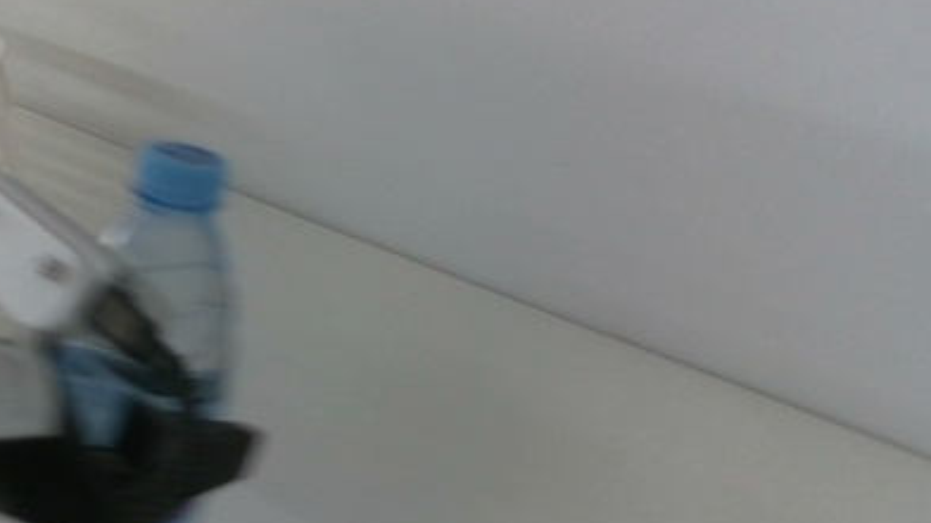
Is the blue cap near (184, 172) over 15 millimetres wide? yep
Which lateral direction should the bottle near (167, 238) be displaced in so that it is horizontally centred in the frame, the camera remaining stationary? right
